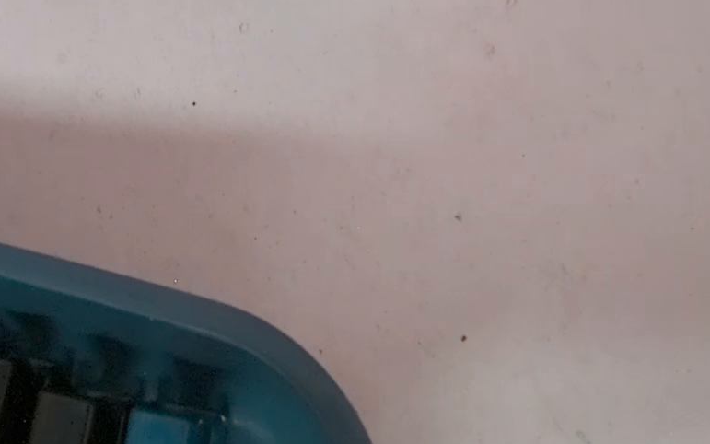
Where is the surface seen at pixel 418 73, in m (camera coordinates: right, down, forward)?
(0.020, -0.051, 0.235)

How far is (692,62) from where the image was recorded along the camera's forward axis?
0.775 feet

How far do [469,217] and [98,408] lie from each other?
0.133m

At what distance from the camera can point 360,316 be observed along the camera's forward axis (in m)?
0.212

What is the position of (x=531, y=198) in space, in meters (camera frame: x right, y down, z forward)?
(0.056, -0.007, 0.223)

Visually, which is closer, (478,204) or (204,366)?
(204,366)

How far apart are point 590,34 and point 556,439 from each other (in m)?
0.130

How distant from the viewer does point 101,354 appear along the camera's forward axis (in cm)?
16.6

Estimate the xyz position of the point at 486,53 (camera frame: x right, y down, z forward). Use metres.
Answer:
(0.044, -0.057, 0.237)

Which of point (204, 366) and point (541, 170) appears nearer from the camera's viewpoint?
point (204, 366)

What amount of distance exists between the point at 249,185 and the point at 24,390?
99 millimetres

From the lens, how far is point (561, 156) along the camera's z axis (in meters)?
0.227

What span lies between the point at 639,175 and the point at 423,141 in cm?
7.0

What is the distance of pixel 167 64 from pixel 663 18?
0.587 ft

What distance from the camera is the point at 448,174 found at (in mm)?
225

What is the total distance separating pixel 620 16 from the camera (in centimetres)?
24.1

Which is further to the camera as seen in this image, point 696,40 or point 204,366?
point 696,40

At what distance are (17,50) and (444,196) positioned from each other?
7.10 inches

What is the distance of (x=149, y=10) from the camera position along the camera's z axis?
0.242m

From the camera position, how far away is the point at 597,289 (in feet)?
0.708

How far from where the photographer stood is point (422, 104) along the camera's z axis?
9.11 inches
